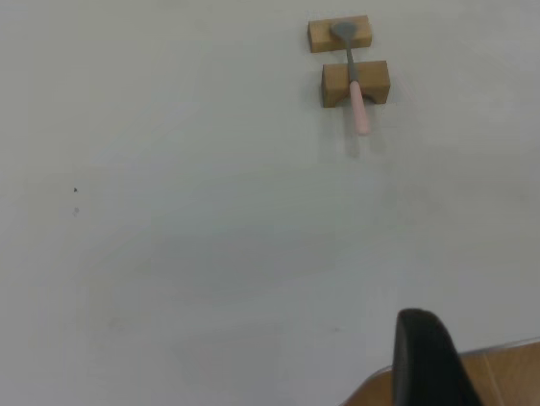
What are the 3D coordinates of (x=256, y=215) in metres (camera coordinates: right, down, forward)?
(-0.013, 0.012, 0.530)

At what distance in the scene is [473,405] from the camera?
8.9 centimetres

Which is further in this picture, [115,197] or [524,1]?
[524,1]

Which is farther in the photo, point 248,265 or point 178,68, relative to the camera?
point 178,68

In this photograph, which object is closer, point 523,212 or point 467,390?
point 467,390

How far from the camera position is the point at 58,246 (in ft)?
1.717

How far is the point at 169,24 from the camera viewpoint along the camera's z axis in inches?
25.38

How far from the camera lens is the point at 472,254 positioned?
19.86 inches

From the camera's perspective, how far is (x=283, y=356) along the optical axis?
1.537ft

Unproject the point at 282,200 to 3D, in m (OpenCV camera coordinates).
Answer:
(0.011, -0.002, 0.537)

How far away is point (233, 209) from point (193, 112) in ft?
0.386

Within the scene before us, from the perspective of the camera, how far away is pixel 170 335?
481 millimetres

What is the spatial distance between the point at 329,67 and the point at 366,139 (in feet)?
0.261

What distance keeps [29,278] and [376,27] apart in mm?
424

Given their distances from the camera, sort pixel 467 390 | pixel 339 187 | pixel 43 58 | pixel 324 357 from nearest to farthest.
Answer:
pixel 467 390 → pixel 324 357 → pixel 339 187 → pixel 43 58

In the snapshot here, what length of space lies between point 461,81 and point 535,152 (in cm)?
10.3

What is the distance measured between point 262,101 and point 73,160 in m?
0.191

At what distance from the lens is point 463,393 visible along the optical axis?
9.1 cm

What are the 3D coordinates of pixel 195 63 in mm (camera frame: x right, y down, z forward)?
(-77, -145, 618)

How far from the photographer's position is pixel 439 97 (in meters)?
0.586

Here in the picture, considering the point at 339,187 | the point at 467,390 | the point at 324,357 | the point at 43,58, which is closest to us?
the point at 467,390

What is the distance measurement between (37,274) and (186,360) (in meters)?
0.153

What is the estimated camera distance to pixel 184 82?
1.990 ft
